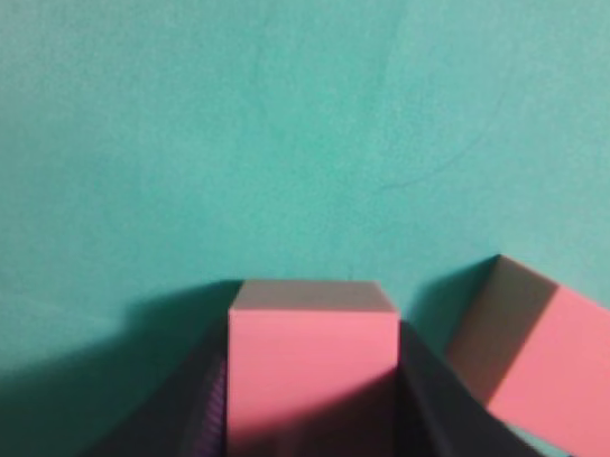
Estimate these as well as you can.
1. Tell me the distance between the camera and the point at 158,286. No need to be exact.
14cm.
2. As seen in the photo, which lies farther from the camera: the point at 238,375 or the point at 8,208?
The point at 8,208.
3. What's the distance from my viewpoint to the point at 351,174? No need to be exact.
14cm.
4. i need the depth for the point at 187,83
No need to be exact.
13cm.
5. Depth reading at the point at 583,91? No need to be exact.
13cm.
